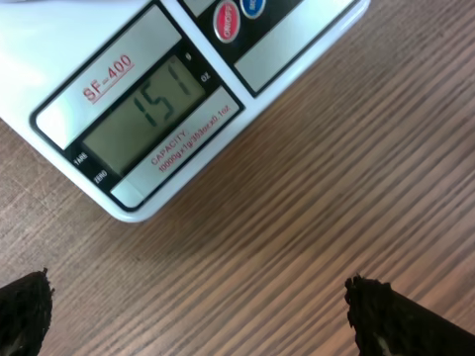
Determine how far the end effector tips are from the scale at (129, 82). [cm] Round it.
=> Roughly 8 cm.
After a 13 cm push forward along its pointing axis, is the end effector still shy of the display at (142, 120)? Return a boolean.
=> False
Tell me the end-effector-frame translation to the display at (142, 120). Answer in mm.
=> Move 26 mm left, 36 mm up and 56 mm forward.
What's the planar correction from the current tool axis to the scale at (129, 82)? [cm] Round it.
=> The sideways and vertical offset from the gripper's axis to the scale at (129, 82) is 3 cm left and 5 cm up.
